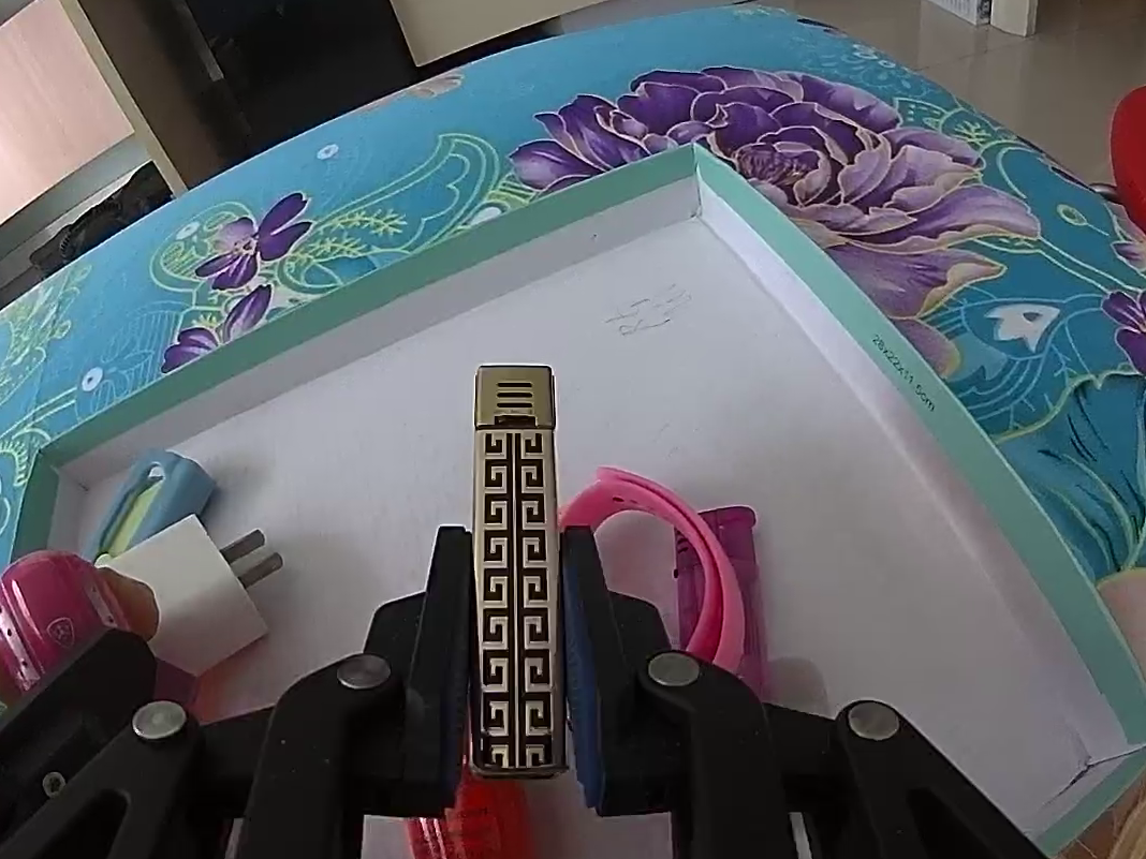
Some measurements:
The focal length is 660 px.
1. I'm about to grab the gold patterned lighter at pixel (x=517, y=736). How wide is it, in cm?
Around 1.4 cm.
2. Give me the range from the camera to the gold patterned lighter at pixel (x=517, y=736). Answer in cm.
Around 9.4 cm.
